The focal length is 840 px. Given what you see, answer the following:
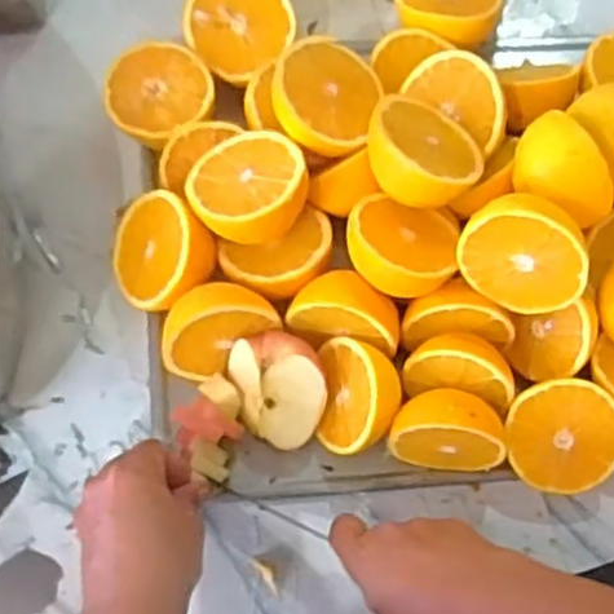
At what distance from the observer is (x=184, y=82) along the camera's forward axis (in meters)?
0.621

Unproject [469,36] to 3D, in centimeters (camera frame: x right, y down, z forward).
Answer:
(11.8, -19.0, 62.0)

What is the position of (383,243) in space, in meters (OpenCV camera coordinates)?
(0.048, -0.038, 0.525)

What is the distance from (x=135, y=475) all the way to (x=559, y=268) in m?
0.272

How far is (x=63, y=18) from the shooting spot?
68.7cm

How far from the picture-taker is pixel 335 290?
546 millimetres

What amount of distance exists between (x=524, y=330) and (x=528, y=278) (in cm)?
5.7

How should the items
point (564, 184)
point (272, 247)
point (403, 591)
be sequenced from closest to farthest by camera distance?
point (403, 591) < point (564, 184) < point (272, 247)

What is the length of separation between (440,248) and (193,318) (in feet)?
0.528

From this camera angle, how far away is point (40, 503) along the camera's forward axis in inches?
22.70

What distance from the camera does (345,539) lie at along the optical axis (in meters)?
0.495

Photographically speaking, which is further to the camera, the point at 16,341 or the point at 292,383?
the point at 16,341

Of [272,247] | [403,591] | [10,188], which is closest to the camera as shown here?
[403,591]

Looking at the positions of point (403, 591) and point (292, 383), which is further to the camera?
point (292, 383)

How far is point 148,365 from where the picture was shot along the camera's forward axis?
598 millimetres

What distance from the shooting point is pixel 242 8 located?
0.624 meters

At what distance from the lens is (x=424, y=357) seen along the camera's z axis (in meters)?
0.535

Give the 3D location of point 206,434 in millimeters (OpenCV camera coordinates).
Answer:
(-65, 85, 562)

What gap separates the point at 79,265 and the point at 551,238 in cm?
33.6

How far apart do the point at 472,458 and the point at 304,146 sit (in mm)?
225

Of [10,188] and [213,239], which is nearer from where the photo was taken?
[213,239]

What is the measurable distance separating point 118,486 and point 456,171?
27.6 centimetres

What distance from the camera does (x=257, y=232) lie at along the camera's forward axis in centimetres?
54.9
